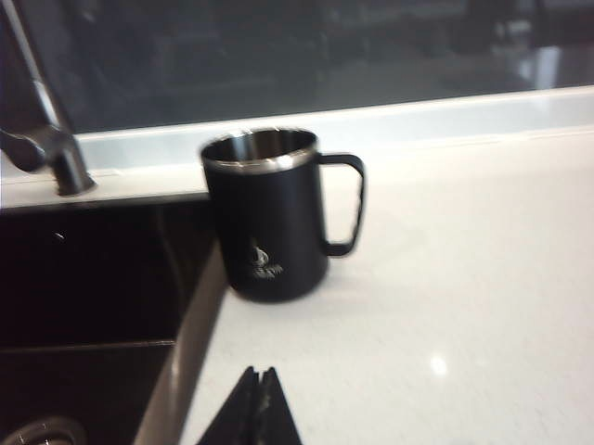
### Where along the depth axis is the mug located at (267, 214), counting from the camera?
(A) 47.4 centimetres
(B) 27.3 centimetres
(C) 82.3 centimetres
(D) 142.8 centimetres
(B)

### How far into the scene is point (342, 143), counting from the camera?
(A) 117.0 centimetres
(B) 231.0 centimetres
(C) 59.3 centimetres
(C)

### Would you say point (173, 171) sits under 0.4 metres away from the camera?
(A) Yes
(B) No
(B)

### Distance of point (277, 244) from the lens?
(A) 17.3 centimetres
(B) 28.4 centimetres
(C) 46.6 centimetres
(B)

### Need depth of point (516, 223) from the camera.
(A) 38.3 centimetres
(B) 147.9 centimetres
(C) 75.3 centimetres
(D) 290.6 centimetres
(A)

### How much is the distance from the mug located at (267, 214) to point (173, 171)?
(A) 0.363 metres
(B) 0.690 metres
(A)

